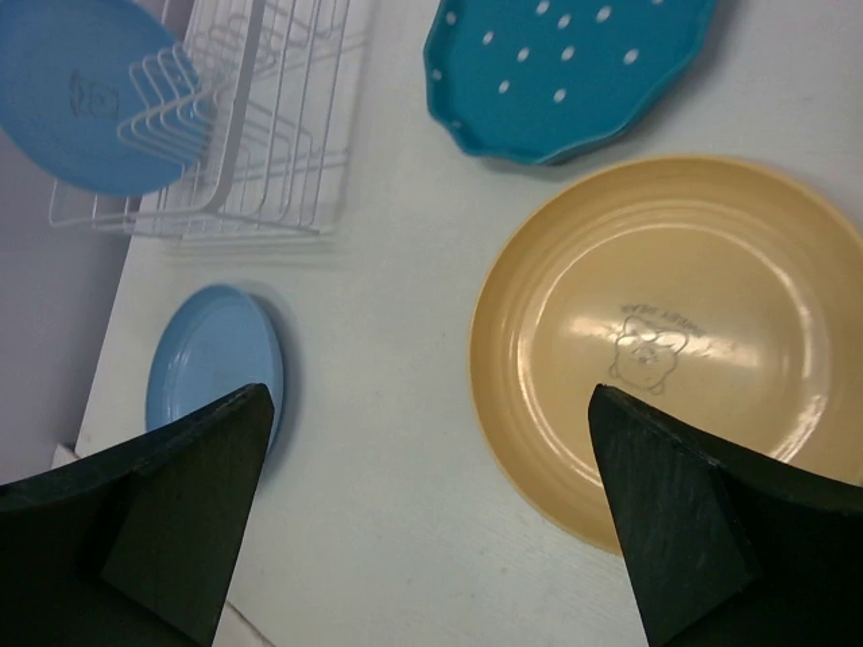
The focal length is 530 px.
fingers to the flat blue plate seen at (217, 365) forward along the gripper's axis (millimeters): 216
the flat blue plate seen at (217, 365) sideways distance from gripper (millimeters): left by 201
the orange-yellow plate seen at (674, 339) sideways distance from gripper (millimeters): right by 127
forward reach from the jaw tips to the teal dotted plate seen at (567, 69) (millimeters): 250
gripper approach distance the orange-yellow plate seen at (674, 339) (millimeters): 90
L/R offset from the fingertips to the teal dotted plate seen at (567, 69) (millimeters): right by 85
